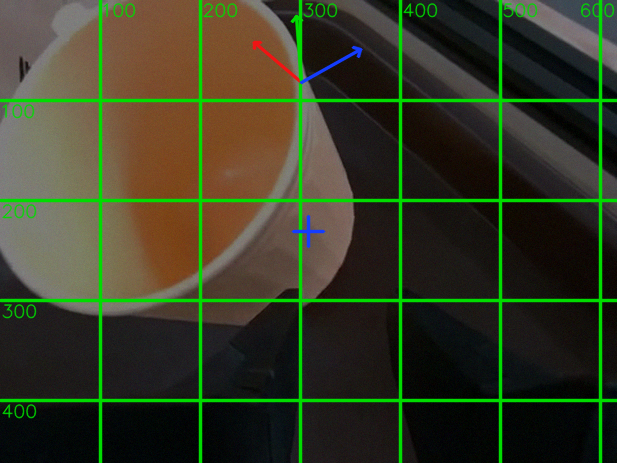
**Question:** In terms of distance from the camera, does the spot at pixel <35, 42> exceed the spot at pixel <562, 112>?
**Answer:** yes

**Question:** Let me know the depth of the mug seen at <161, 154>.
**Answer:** about 151 millimetres

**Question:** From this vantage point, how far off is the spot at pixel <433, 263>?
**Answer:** about 167 millimetres

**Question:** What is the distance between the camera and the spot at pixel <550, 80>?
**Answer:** about 162 millimetres

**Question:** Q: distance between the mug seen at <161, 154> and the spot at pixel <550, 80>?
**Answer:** about 151 millimetres

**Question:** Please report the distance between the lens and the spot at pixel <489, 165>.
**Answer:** about 157 millimetres

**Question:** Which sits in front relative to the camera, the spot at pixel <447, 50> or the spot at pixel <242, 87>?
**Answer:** the spot at pixel <242, 87>

